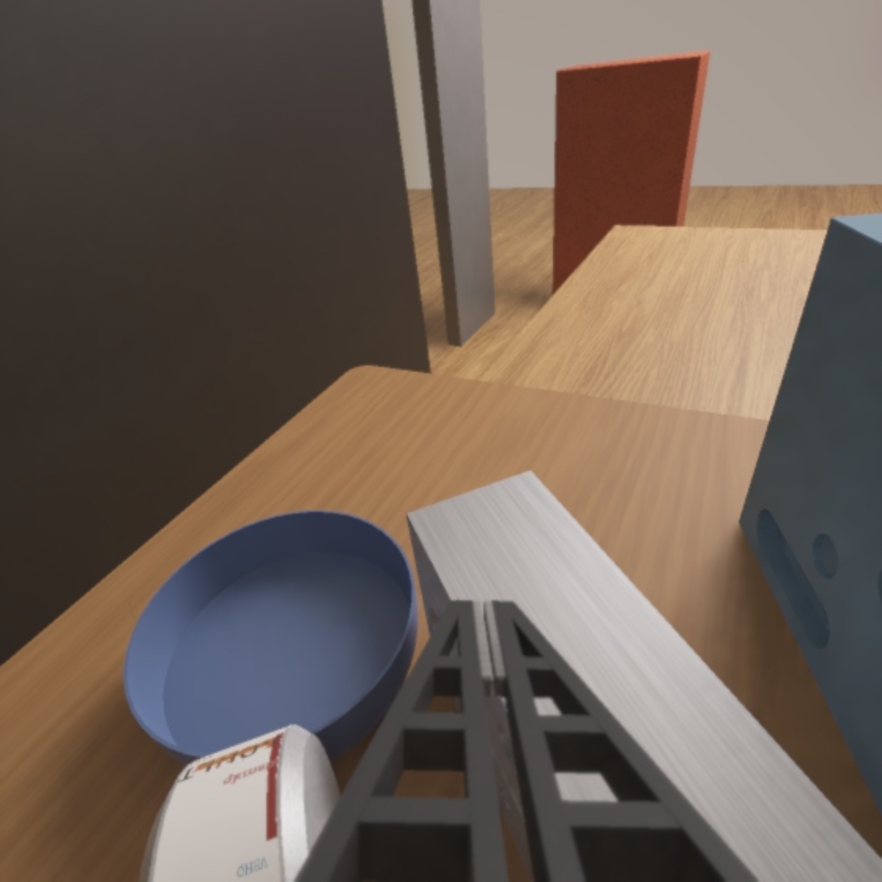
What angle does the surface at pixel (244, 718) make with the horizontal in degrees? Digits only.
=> 0
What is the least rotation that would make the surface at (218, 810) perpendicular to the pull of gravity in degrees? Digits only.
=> 17
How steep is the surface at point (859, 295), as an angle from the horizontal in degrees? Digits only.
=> 90
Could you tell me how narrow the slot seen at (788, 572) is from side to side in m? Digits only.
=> 0.02
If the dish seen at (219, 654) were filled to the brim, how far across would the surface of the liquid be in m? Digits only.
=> 0.12
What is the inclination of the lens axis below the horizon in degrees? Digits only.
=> 35
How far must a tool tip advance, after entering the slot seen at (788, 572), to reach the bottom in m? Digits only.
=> 0.01
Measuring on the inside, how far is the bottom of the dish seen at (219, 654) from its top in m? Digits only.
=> 0.03
